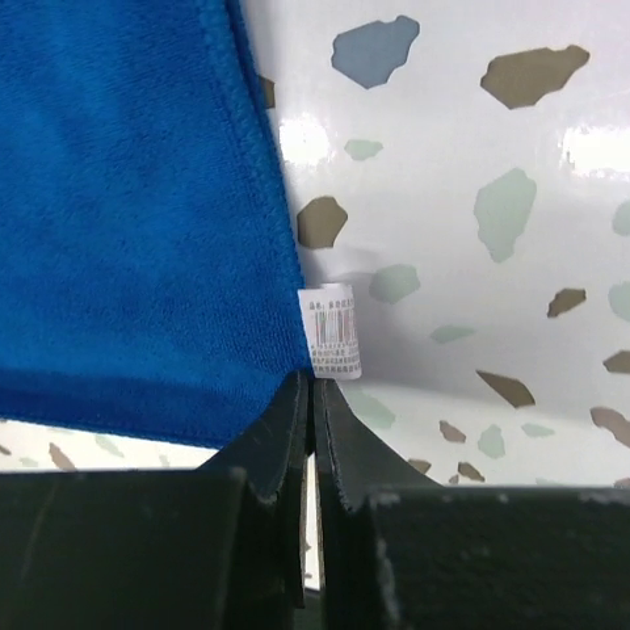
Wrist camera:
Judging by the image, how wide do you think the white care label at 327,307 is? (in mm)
14
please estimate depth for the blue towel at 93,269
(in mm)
157
